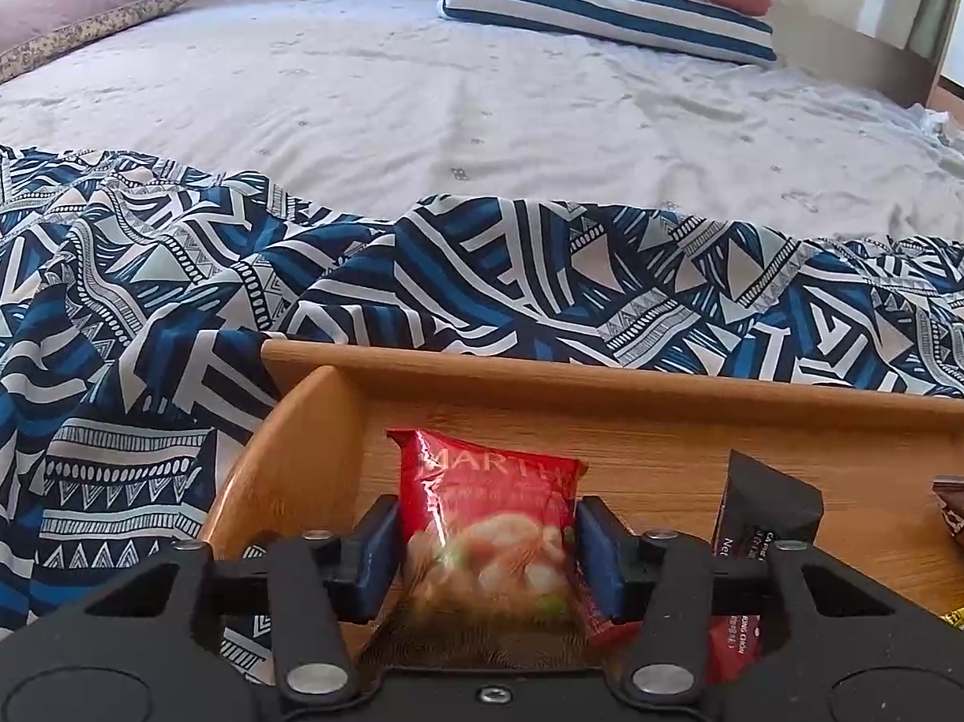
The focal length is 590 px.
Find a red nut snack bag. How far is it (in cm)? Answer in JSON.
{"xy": [486, 518], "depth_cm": 12.9}
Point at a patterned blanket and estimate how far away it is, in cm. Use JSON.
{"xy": [69, 322], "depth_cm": 21.5}
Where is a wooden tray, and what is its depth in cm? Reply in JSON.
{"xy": [653, 435], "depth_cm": 21.3}
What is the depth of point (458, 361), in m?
0.21
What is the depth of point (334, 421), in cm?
18.7
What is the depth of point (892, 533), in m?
0.19
